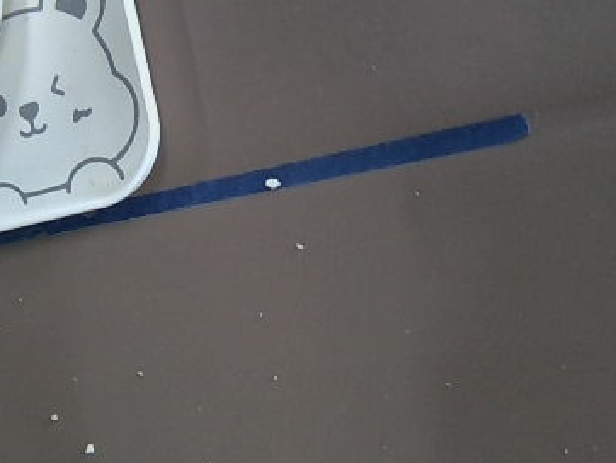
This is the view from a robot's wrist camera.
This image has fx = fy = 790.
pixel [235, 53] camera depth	329 millimeters.
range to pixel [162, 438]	358 millimeters.
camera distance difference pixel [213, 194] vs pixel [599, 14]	54 millimeters.
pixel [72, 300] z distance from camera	368 millimeters.
